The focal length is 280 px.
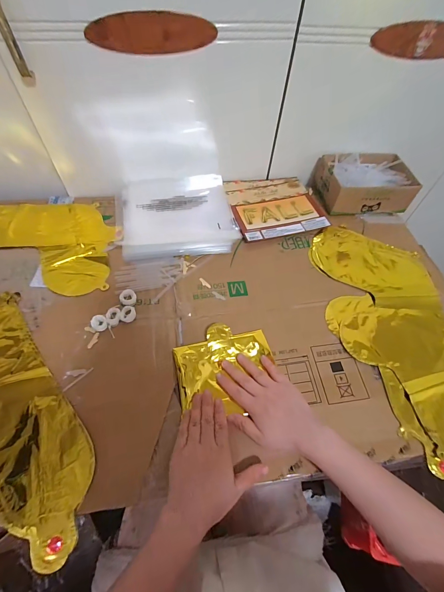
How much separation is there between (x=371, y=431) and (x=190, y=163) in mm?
581

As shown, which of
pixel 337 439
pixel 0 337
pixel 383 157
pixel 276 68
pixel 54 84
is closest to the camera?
pixel 337 439

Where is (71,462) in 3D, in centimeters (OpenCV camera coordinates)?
(-18.7, 20.6, 35.3)

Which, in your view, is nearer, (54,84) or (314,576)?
(314,576)

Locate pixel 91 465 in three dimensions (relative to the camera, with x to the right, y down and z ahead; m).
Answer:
(-0.163, 0.213, 0.356)

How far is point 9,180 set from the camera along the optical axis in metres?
0.626

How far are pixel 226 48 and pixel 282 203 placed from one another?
29.9cm

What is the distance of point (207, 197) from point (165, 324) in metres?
0.299

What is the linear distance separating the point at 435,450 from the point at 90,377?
49.6 centimetres

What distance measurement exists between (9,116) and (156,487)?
660mm

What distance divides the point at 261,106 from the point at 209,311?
432mm

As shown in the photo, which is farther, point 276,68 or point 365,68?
point 365,68

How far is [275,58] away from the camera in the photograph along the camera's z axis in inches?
20.07

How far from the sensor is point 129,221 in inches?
22.48

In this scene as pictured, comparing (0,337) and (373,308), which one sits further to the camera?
(373,308)

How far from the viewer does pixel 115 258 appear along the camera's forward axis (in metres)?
0.530

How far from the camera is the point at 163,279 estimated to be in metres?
0.516

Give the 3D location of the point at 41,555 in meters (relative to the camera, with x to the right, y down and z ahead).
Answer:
(-0.196, 0.282, 0.309)

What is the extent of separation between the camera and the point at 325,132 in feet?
3.043

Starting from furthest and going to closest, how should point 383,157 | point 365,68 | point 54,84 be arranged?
point 365,68, point 383,157, point 54,84

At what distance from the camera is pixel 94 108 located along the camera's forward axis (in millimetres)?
508

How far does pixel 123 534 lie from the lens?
1.482 ft

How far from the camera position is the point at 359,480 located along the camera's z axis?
335mm
